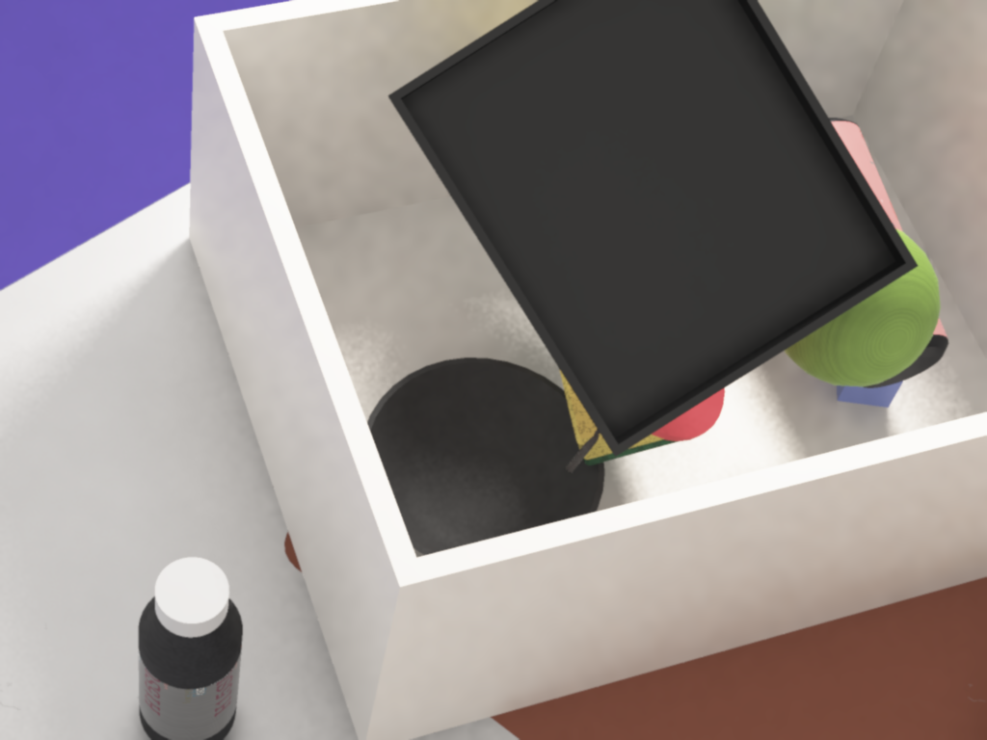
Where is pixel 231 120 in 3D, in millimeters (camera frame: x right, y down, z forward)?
(-116, -110, 914)

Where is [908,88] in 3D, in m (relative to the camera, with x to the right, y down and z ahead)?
(0.226, -0.154, 1.125)

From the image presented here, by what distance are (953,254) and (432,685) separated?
0.403m

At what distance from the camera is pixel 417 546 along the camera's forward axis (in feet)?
3.170

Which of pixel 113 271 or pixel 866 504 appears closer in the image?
pixel 866 504

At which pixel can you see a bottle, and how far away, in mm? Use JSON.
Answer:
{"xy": [189, 654], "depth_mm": 853}

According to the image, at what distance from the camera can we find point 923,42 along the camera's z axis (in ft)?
3.610

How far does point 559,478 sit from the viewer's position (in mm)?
1021

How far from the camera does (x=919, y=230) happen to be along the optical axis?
3.767 ft

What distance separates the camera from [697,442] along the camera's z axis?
1056 mm

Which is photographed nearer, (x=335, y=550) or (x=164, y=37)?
(x=335, y=550)

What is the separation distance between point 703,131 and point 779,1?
19.5 centimetres

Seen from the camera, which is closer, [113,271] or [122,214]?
[113,271]

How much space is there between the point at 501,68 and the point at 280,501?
0.244 metres

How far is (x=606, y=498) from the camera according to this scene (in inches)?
40.59

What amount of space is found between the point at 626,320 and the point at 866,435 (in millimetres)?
217

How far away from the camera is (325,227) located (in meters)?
1.096

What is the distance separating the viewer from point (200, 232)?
105.1cm
